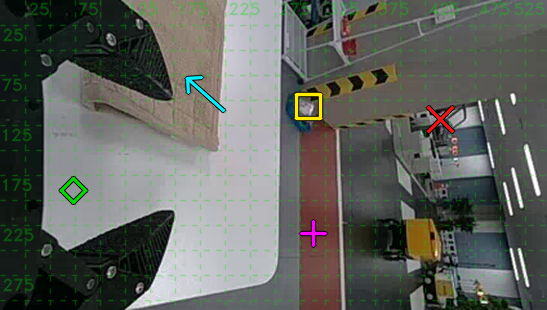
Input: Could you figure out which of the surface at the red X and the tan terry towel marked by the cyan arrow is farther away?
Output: surface at the red X
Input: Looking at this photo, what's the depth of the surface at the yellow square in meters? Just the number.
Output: 2.28
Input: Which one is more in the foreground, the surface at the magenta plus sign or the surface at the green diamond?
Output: surface at the green diamond
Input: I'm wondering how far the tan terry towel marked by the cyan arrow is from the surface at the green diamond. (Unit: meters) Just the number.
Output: 0.17
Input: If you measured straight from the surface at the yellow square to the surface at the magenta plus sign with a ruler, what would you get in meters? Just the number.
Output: 1.05
